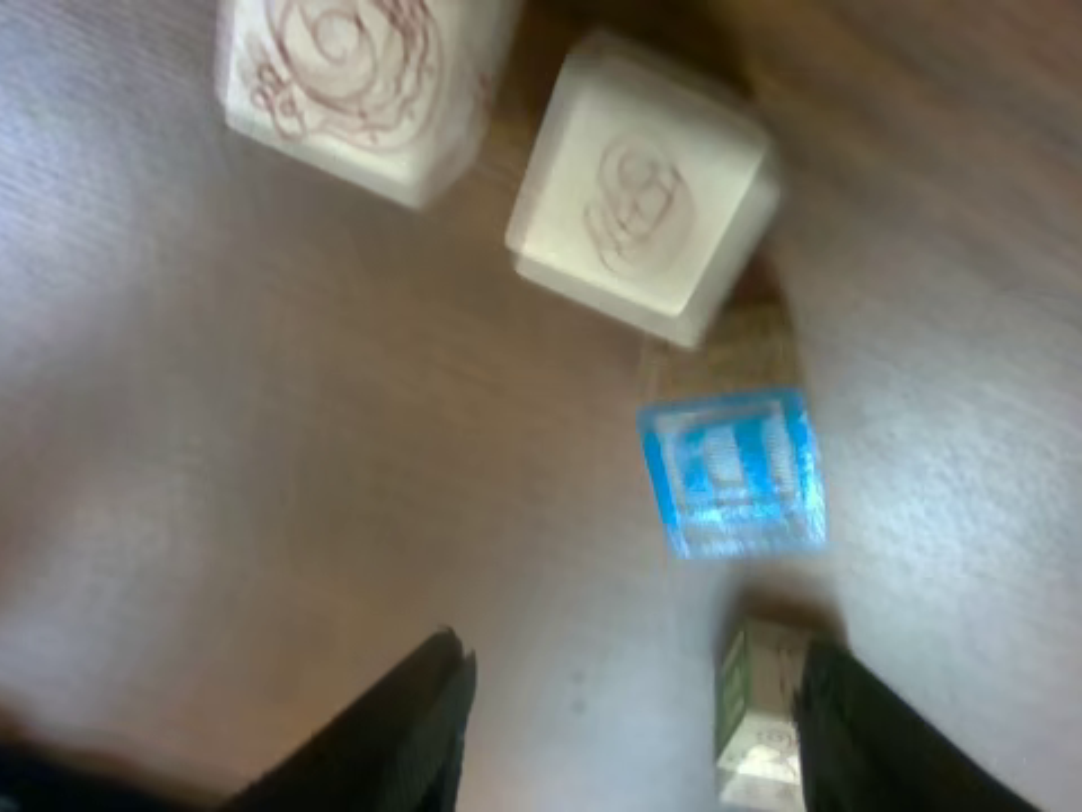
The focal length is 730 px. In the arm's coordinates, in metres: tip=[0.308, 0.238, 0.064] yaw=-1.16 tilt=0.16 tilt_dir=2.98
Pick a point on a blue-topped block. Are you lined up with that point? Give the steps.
Blue-topped block: pixel (733, 461)
Going straight down, the gripper lands at: (650, 476)
Gap right in the image ≈ 0.014 m
Gap up in the image ≈ 0.005 m
Image right, in the arm's axes = (cos(yaw), sin(yaw)) = (cos(-1.16), sin(-1.16)) = (0.399, -0.917)
Image up, in the arm's axes = (-sin(yaw), cos(yaw)) = (0.917, 0.399)
Move = gap right × image right + gap up × image up = 0.014 × (0.399, -0.917) + 0.005 × (0.917, 0.399) = (0.010, -0.011) m
Goal = tip + move = (0.308, 0.238) + (0.010, -0.011) = (0.318, 0.227) m
Length of the move = √(0.010² + (-0.011)²) = 0.015 m
Lined up (within 0.02 m)? 0.015 < 0.02, so yes
